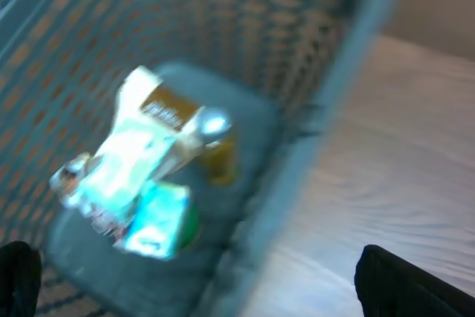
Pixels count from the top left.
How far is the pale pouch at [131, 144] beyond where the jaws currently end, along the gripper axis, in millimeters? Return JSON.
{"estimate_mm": 314}
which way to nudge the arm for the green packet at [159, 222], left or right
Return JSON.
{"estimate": "left"}
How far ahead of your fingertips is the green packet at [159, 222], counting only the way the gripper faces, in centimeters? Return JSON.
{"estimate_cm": 18.6}
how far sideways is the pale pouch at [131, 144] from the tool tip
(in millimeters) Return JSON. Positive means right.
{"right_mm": -78}
